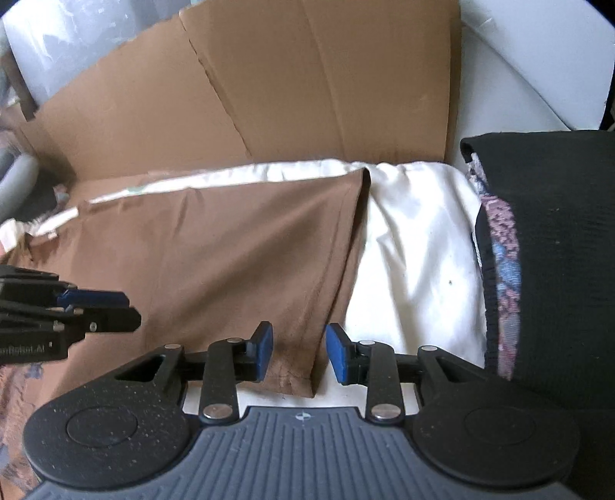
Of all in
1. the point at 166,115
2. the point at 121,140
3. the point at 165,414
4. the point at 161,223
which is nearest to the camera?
the point at 165,414

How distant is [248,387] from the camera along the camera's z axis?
0.543ft

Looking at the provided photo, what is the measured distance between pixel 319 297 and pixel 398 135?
7.14 inches

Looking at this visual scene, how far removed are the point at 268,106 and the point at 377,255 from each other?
0.193 meters

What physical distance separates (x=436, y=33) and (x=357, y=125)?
4.89 inches

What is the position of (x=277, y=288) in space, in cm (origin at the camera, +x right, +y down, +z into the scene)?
(-2.1, 1.9, 20.3)

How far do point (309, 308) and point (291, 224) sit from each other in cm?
7.6

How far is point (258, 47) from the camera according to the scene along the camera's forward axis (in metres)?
0.207

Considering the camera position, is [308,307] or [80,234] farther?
[80,234]

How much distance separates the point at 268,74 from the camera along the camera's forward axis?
0.233m

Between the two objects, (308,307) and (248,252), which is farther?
(248,252)

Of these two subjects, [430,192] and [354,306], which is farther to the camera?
[430,192]

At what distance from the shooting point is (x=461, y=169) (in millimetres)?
256

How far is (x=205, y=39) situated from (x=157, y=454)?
1.010 feet

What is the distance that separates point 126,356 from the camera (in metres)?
0.189

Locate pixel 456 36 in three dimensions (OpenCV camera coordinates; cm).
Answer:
(12.0, -17.9, 15.4)

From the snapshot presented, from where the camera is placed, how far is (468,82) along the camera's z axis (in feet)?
0.668

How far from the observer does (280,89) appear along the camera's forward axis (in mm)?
245

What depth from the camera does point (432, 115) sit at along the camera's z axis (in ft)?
0.741

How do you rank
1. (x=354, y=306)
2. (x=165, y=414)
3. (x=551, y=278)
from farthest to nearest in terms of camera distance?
(x=354, y=306), (x=551, y=278), (x=165, y=414)

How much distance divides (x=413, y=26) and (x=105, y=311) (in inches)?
12.17

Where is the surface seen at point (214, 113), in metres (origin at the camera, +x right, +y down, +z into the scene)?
(-0.107, -0.171, 0.293)

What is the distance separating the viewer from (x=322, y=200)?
235 millimetres
